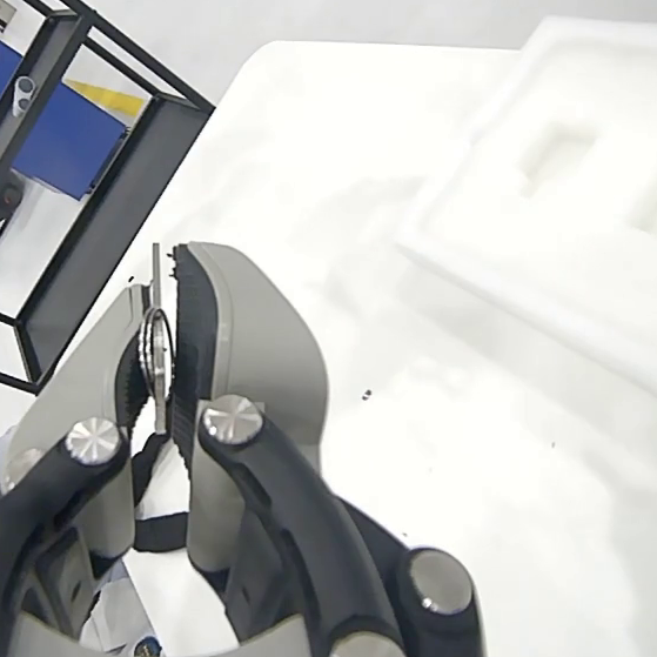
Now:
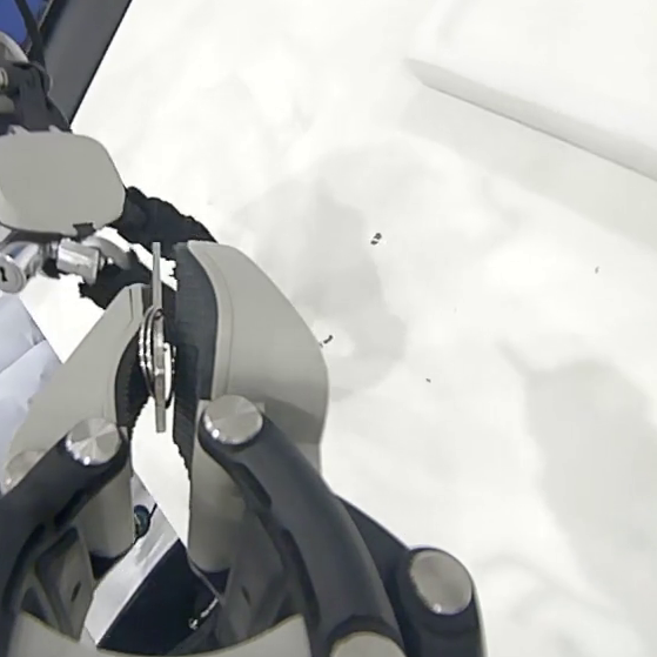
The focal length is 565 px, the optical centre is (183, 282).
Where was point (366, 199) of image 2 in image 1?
[361, 357]
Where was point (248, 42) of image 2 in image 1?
[274, 208]
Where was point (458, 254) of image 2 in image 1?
[436, 417]
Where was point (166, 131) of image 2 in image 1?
hidden
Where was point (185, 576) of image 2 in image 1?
out of view
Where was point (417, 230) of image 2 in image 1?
[402, 391]
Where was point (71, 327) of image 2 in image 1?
hidden
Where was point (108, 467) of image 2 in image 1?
on the gripper
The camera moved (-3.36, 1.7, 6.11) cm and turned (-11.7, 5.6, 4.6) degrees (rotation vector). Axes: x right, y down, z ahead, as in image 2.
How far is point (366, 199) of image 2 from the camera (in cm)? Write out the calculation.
Match in image 1: (361, 357)
Lens distortion: small
With the camera's turn undone = (361, 357) rotated by (11.7, -5.6, -4.6) degrees = (302, 229)
Parallax in x = 302 - 366 = -64 px
Pixels from centre = 302 - 183 = 119 px
Depth = (focal length * move right - pixels from centre * move ahead) / parallax = (565 * (-3.36) - 119 * 6.11) / (-64) = (-1898.4 - 727.09) / (-64) = -2625.49 / (-64) = 41.0 cm
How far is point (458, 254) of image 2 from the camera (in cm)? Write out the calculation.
Match in image 1: (436, 417)
Lens distortion: too large to triangulate
Depth by eye ~ 35.2 cm
